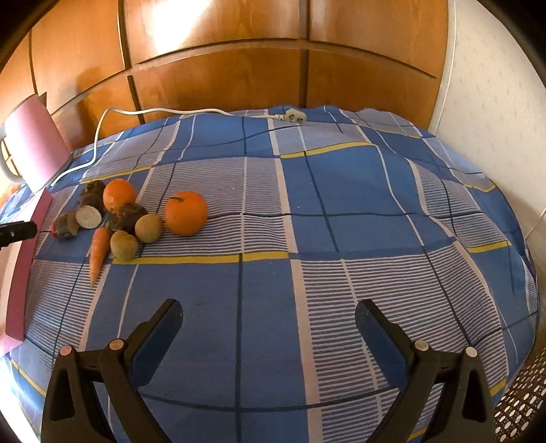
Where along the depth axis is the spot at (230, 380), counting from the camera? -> The depth is 10.2 cm.
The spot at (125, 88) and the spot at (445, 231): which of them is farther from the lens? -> The spot at (125, 88) is further away.
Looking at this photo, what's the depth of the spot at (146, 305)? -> It's 13.3 cm away.
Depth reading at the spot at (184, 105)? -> I'd estimate 38.0 cm.
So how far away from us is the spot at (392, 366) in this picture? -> 6.0 cm or so.
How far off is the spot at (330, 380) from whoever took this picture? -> The camera is 9.9 cm from the spot at (330, 380).
